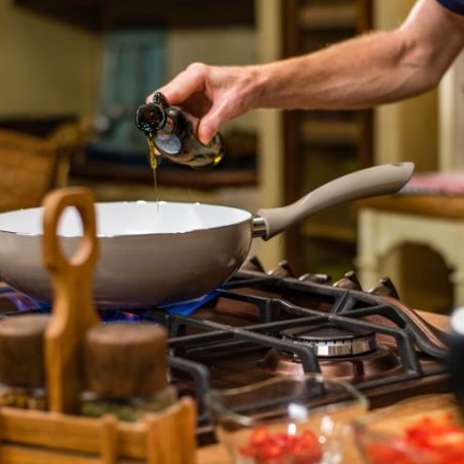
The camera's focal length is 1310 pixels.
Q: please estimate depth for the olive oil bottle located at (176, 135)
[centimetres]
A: I'd estimate 147.5 cm.
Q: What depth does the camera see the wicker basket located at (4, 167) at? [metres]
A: Roughly 3.807 m.
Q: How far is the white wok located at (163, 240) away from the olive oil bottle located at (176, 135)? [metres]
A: 0.289 m or so.
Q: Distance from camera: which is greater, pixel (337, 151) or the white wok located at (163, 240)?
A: It's pixel (337, 151).
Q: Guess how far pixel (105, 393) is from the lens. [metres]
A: It's roughly 0.954 m from the lens.
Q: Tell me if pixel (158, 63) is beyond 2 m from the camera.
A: yes
